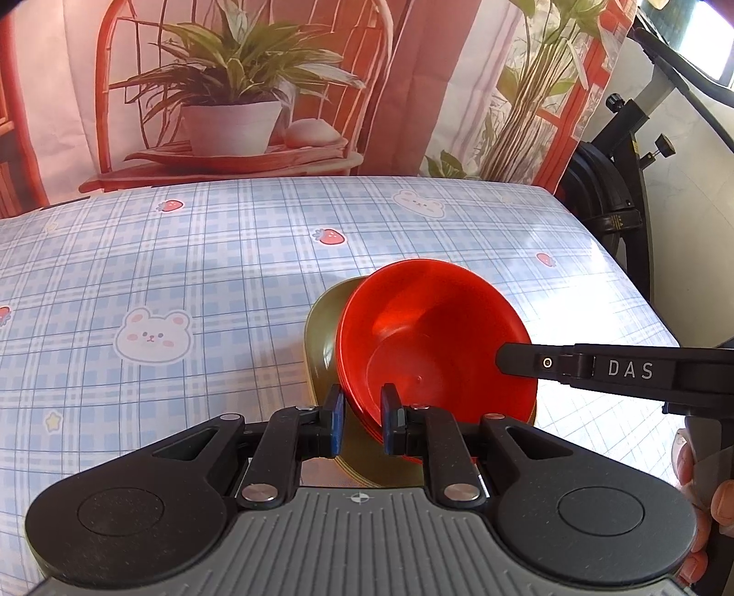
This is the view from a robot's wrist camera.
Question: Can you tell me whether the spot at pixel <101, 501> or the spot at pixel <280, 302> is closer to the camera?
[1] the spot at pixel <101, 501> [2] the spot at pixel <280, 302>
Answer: 1

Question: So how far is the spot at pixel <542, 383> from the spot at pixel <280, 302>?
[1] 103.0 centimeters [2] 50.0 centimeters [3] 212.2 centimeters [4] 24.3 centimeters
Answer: 4

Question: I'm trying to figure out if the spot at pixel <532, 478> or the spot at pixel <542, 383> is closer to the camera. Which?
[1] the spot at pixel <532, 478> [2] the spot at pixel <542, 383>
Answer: 1

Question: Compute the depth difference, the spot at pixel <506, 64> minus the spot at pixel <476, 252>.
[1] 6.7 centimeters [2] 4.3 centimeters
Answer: 1

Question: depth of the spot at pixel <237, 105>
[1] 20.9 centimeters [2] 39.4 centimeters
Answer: 2

